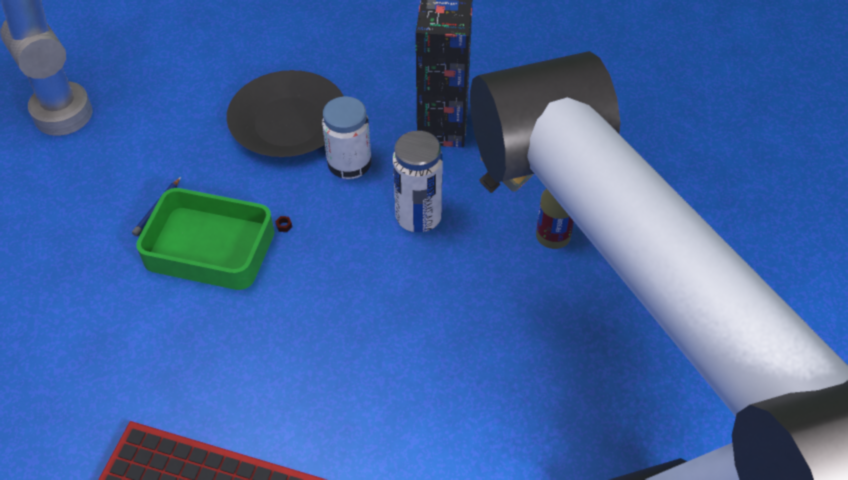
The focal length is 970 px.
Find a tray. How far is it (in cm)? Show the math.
Pixel: (206, 238)
Edges: (145, 225), (266, 251)
Apparent span = √((266 - 145)² + (251 - 225)²) = 124 px
Physical span ≈ 15.9 cm
Distance = focal length × physical span / apparent span = 970 × 15.9 / 124 = 124.4 cm
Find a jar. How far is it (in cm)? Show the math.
Pixel: (418, 181)
Edges: (394, 181), (441, 181)
Apparent span = 441 - 394 = 47 px
Physical span ≈ 5.8 cm
Distance = focal length × physical span / apparent span = 970 × 5.8 / 47 = 119.7 cm
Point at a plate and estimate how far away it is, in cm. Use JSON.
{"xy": [281, 113], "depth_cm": 139.4}
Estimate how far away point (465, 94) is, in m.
1.274
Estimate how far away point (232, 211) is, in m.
1.269
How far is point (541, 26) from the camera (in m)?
1.511
